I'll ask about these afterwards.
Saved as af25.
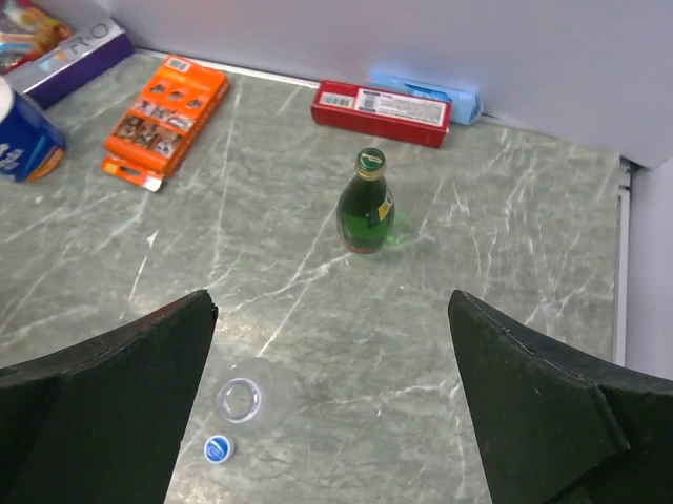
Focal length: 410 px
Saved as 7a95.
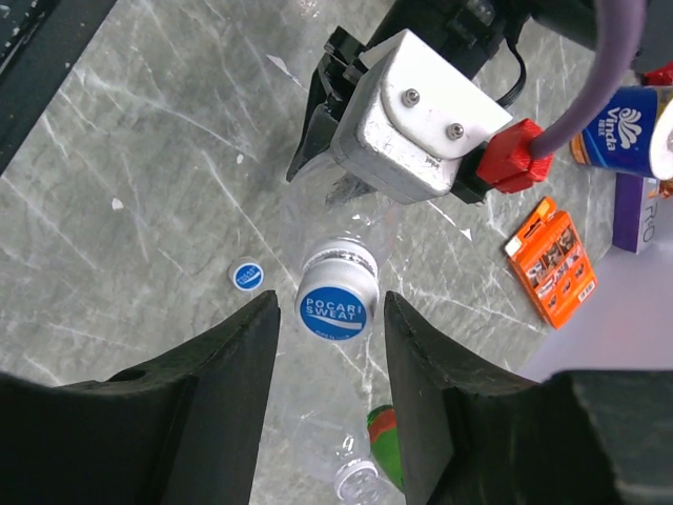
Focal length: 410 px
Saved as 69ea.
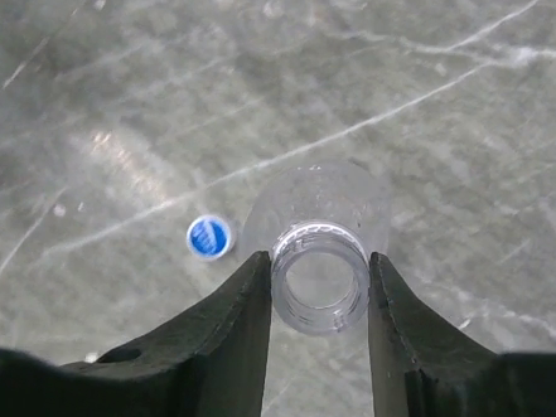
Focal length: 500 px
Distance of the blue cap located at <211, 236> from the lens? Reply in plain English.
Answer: The camera sees the blue cap located at <211, 236> at a depth of 33 centimeters.
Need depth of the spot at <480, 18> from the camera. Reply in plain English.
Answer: The picture puts the spot at <480, 18> at a depth of 31 centimeters.
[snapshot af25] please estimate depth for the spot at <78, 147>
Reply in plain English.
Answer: The camera depth at the spot at <78, 147> is 59 centimeters.
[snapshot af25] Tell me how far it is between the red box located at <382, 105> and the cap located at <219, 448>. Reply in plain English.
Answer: Between the red box located at <382, 105> and the cap located at <219, 448>, the distance is 47 centimeters.
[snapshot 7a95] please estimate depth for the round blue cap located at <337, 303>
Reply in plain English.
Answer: From where the picture was taken, the round blue cap located at <337, 303> is about 15 centimeters away.
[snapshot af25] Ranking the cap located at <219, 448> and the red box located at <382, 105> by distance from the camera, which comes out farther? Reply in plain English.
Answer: Of the cap located at <219, 448> and the red box located at <382, 105>, the one sitting further away is the red box.
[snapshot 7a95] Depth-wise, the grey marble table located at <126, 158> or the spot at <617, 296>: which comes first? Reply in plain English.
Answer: Of the grey marble table located at <126, 158> and the spot at <617, 296>, the lower depth value goes to the grey marble table located at <126, 158>.
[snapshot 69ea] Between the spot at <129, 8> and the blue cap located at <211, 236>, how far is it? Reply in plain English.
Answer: Going straight from the blue cap located at <211, 236> to the spot at <129, 8> covers 16 centimeters.
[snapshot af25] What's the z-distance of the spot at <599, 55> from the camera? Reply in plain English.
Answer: Looking through the camera, the spot at <599, 55> is about 47 centimeters away.
